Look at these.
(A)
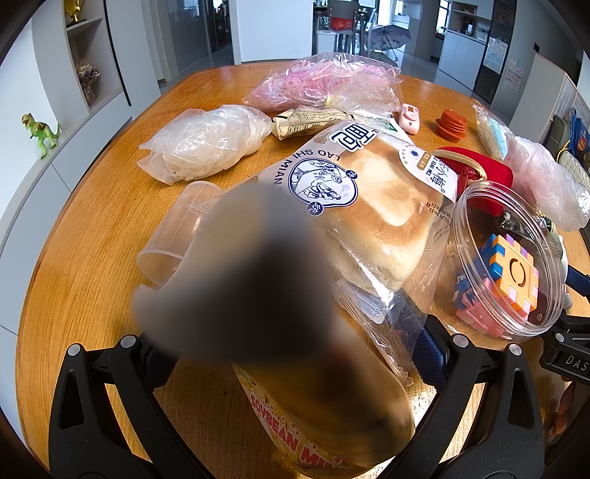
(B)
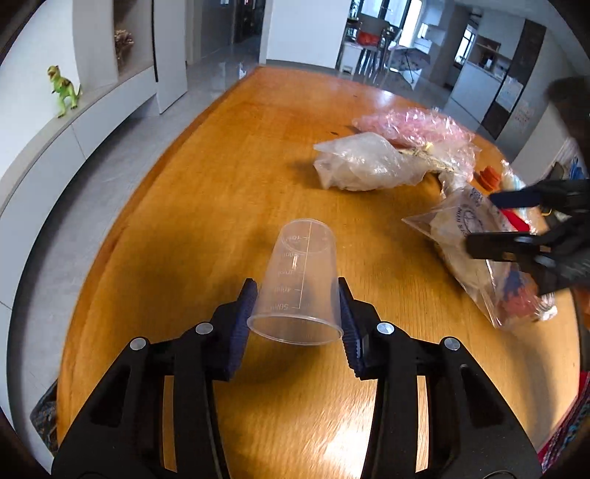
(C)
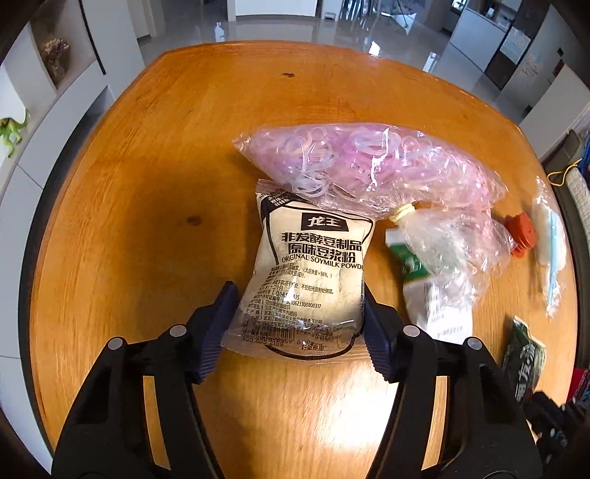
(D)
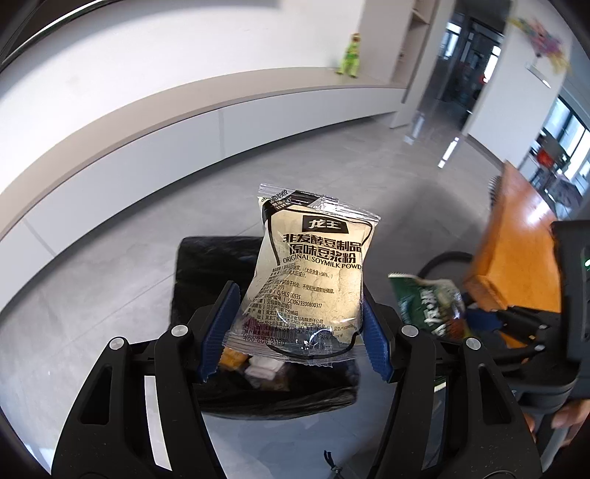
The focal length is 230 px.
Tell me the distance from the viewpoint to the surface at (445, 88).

I'd say 105.1 inches.

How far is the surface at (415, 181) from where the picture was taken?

Close to 41.1 inches.

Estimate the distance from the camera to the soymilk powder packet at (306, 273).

Somewhere near 4.1 inches.

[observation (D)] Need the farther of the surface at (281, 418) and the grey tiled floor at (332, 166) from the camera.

It's the grey tiled floor at (332, 166).

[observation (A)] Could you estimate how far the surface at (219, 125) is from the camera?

The surface at (219, 125) sits about 5.2 inches away.

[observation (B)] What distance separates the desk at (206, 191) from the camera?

Looks like 7.0 inches.

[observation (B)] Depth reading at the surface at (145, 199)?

The surface at (145, 199) sits about 6.4 inches away.

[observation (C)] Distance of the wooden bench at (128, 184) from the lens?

5.7 inches from the camera.

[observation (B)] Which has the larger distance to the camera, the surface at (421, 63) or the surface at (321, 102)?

The surface at (421, 63) is the more distant one.

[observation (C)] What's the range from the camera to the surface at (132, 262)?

It's 4.8 inches away.

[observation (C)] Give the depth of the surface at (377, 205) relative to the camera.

It's about 4.6 inches away.

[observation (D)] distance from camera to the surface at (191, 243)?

I'd estimate 16.8 inches.

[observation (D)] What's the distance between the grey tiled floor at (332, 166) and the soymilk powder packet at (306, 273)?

About 37.8 inches apart.

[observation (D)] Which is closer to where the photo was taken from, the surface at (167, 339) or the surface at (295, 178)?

The surface at (167, 339), I think.

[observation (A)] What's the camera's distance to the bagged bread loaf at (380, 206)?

Depth: 3.2 inches.

